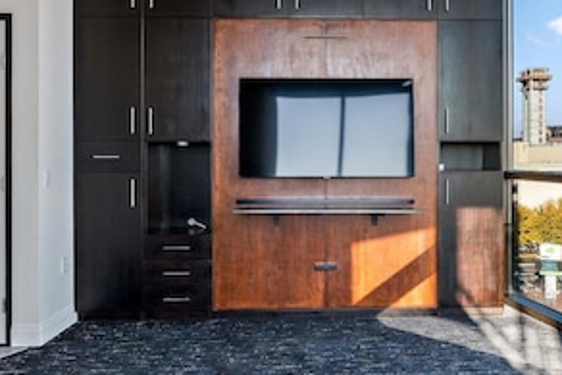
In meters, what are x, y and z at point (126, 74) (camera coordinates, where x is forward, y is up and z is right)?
(5.21, 0.81, -1.09)

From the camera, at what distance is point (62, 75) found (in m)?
5.04

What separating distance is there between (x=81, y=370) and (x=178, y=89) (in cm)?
208

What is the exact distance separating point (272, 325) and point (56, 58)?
7.55 ft

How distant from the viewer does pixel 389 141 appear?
5262 millimetres

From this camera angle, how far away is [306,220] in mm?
5261

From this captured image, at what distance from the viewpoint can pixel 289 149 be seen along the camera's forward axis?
531 centimetres

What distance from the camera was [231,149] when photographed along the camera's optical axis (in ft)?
17.4

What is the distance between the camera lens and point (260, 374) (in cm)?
389

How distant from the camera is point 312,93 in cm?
529

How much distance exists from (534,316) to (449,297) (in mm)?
609

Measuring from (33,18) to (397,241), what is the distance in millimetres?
2860

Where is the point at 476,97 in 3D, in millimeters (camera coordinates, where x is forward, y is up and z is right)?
(5186, 664, 1434)

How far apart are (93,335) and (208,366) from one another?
112cm

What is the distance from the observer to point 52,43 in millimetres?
4835

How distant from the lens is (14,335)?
15.2ft

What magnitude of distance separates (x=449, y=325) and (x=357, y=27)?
2215 mm

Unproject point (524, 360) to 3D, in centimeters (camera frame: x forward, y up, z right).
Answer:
(398, -97, 136)
